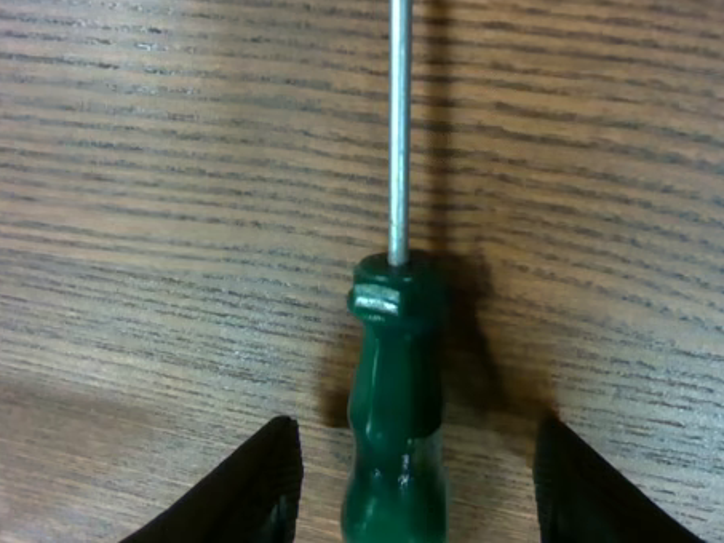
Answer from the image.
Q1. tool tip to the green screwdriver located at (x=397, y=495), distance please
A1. 0.4 inches

